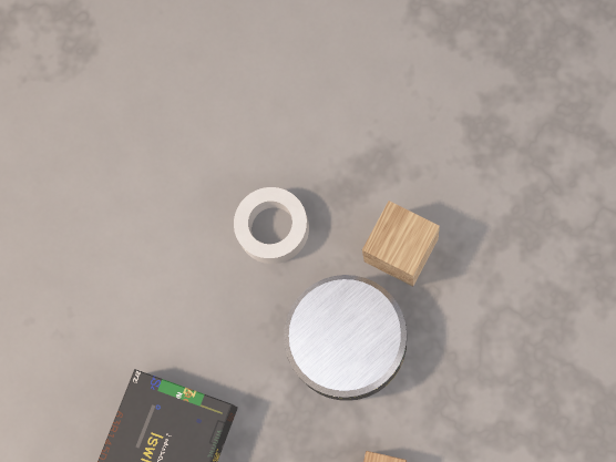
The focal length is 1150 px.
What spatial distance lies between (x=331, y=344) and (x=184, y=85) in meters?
0.24

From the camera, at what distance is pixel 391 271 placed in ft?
2.67

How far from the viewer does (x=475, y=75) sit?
85.8 centimetres

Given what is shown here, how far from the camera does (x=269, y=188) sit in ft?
2.73

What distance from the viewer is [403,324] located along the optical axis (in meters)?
0.79

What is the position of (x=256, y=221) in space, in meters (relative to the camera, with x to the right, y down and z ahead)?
(-0.038, -0.007, 0.846)

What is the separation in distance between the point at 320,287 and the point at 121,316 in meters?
0.15

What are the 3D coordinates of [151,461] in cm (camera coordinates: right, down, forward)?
(-10.6, 15.7, 78.3)

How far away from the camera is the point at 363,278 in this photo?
79.6 cm

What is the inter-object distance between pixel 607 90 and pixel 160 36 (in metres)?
0.34

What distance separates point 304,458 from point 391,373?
8.9 centimetres

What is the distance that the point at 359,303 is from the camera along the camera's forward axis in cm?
78.9

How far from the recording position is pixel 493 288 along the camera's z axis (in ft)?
2.69

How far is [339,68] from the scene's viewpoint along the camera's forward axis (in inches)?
34.20
